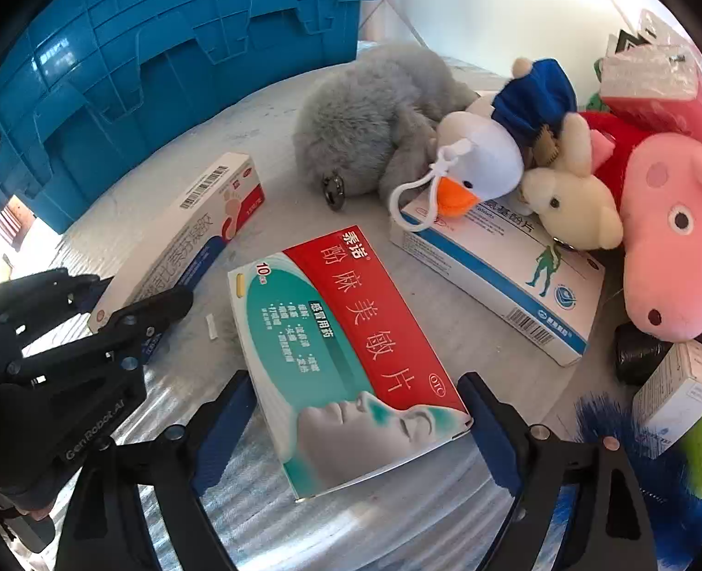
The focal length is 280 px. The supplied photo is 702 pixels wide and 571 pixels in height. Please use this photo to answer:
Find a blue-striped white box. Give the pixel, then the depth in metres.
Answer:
(498, 280), 0.137 metres

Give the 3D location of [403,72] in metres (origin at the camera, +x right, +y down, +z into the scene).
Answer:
(0.035, -0.146, 0.151)

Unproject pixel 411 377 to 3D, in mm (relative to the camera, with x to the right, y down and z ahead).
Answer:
(23, 35, 102)

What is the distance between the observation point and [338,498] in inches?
4.02

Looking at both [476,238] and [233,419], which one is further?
[476,238]

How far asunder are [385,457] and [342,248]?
0.312 feet

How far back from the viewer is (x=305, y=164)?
0.186 metres

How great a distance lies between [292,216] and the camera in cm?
19.2

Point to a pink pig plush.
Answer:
[677,244]

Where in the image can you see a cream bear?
(571,207)

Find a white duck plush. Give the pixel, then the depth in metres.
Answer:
(479, 165), 0.135 metres

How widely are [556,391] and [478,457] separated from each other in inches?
2.29

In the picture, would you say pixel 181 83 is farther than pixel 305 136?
Yes

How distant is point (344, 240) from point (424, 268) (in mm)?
53

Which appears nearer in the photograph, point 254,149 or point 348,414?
point 348,414

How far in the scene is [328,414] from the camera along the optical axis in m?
0.095

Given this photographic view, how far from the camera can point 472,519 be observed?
0.294 feet

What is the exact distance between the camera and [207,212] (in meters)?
0.150

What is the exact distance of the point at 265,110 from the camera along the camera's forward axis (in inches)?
11.86

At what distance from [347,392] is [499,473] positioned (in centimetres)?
6.2

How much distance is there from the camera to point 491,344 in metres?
0.136
